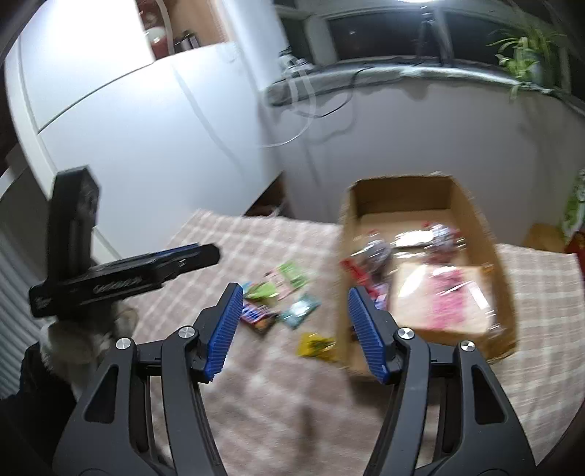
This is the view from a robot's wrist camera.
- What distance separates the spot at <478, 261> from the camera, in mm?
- 195 millimeters
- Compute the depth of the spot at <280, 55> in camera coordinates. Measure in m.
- 0.673 meters
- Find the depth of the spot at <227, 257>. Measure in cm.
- 36.2 centimeters
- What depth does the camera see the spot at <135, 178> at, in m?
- 0.375 meters
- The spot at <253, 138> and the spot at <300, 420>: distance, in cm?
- 70.5 centimeters
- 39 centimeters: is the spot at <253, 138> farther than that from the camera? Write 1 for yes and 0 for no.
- 1
